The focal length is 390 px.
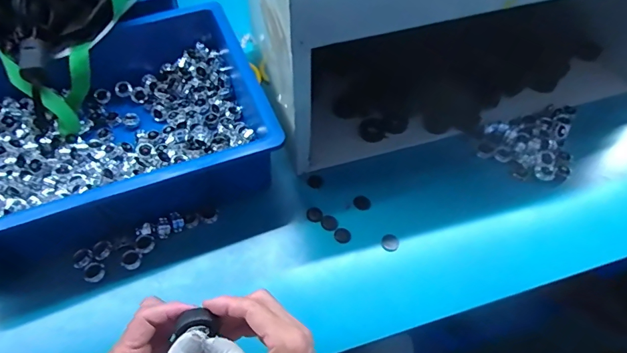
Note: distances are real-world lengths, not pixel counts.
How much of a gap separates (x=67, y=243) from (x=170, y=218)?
0.12 m

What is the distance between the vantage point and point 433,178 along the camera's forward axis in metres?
0.56

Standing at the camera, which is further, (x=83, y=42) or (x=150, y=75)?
(x=150, y=75)

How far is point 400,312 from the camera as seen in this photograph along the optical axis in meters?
0.46

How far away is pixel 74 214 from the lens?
402mm

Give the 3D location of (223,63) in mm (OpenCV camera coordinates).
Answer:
(-146, -181, 622)

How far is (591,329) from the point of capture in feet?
2.88

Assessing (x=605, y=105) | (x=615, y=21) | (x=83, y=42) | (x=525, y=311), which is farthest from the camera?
(x=525, y=311)

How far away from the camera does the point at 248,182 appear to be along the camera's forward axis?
535 mm

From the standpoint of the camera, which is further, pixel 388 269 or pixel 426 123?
pixel 426 123

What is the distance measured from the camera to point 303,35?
372 millimetres

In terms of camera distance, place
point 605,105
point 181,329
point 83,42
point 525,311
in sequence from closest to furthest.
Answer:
point 181,329 → point 83,42 → point 605,105 → point 525,311

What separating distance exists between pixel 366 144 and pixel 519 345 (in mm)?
704

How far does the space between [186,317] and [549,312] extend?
0.91 meters

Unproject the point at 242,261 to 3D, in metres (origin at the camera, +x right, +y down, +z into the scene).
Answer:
(-0.091, 0.108, 0.487)

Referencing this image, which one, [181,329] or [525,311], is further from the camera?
[525,311]

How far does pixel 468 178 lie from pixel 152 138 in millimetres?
462

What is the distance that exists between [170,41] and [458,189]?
485mm

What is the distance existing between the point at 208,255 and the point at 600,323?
0.87 m

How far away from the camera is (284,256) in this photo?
1.625 ft

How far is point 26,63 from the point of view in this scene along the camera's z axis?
48.6 centimetres

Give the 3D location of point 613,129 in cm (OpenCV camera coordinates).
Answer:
(46.6, -7.3, 63.2)

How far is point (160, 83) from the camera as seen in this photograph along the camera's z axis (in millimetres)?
627
